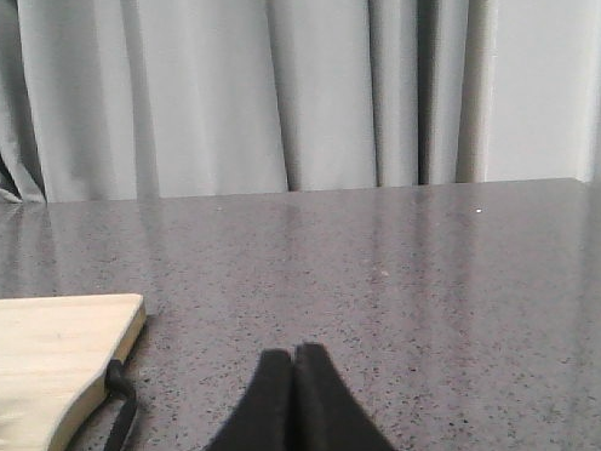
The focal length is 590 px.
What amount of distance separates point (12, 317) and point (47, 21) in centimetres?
41.3

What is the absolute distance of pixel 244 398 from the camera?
0.09 meters

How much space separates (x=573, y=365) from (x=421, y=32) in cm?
47.7

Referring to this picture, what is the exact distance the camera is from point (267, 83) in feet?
2.30

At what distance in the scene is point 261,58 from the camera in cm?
68.9

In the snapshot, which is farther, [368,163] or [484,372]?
[368,163]

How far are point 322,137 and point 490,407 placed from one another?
0.48 meters

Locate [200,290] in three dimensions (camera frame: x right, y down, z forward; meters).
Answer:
(-0.076, 0.049, 0.451)

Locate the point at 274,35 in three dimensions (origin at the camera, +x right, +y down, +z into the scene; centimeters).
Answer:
(-3.0, -22.1, 69.3)

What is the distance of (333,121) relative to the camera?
71.6 cm

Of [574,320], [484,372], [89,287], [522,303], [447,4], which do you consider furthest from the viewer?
[447,4]

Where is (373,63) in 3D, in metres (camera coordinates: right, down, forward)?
(0.086, -0.189, 0.697)

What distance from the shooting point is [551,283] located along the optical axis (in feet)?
1.44

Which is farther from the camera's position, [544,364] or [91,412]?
[544,364]

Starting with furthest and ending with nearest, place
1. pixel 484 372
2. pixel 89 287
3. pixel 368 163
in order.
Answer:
1. pixel 368 163
2. pixel 89 287
3. pixel 484 372

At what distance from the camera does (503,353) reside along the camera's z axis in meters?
0.35

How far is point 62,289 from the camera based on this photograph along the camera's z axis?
464 millimetres

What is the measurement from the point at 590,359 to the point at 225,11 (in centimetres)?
51.7

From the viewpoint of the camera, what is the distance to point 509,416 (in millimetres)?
290

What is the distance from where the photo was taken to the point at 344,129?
71.7 centimetres

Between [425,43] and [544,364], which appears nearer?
[544,364]

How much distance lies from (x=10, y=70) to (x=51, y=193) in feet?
0.48
